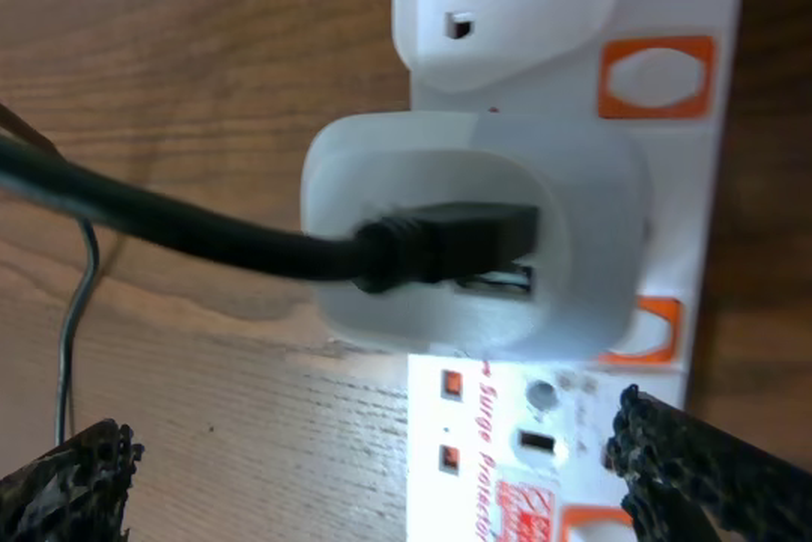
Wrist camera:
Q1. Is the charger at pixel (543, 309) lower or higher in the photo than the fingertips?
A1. higher

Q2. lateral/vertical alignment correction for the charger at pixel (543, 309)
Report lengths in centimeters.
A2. right: 3.3, then up: 3.0

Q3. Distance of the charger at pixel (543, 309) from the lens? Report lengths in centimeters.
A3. 8.3

